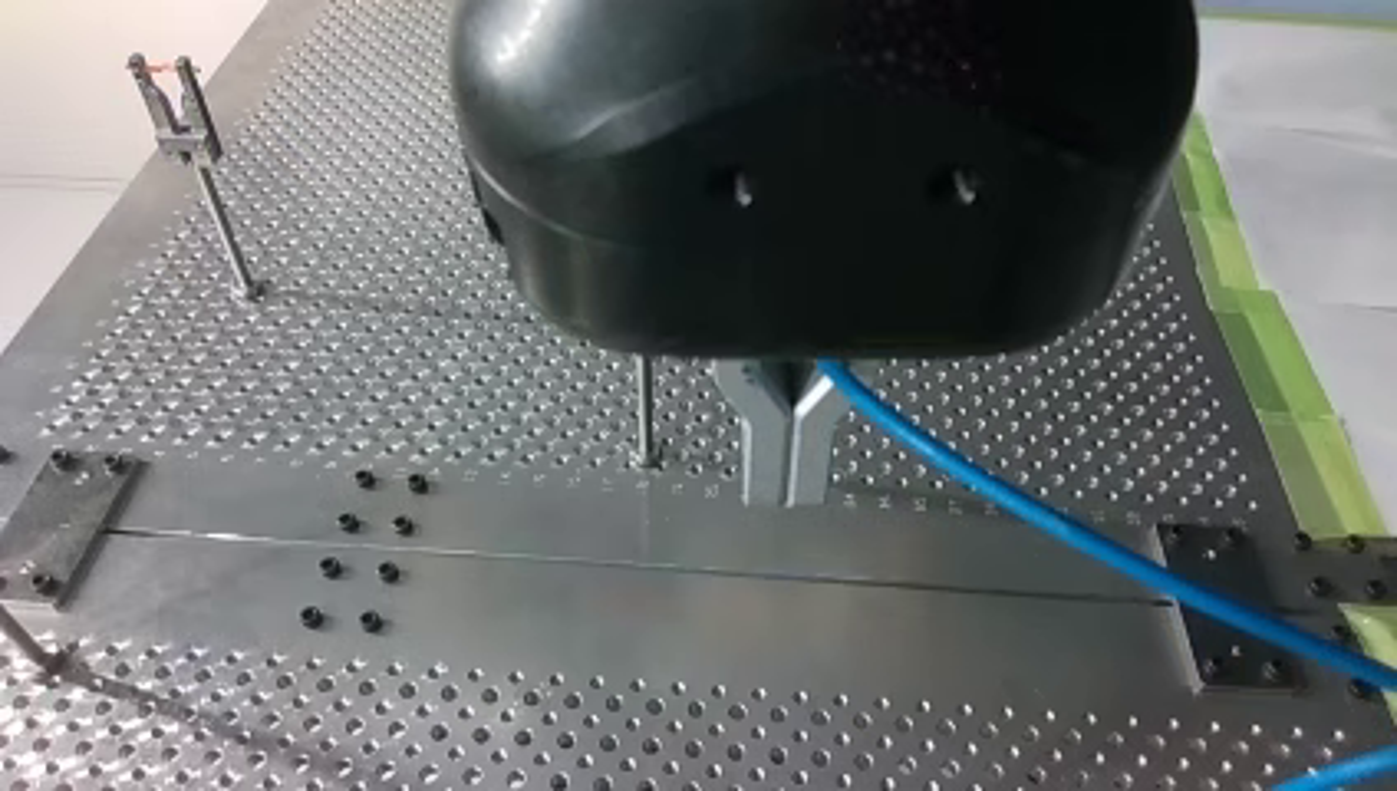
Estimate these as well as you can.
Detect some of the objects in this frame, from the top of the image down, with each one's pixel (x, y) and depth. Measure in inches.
thin metal post: [245, 281]; 26.5 in
thin metal post: [647, 453]; 23.1 in

